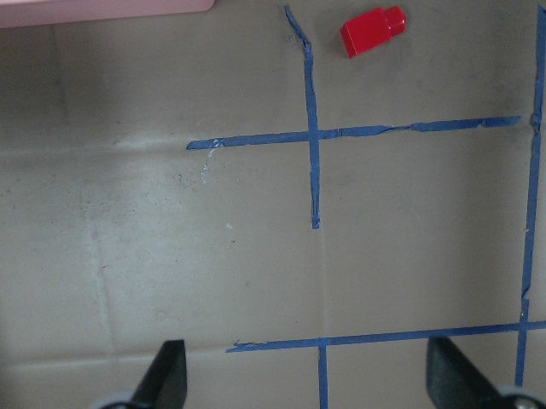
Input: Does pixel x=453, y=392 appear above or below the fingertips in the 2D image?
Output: below
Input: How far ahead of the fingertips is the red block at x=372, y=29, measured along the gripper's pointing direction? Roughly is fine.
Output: about 23 cm
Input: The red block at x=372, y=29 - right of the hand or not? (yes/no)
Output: yes
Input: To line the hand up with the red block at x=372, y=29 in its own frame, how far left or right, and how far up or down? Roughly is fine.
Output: right by 8 cm / up by 20 cm
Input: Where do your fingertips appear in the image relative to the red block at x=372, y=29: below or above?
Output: below
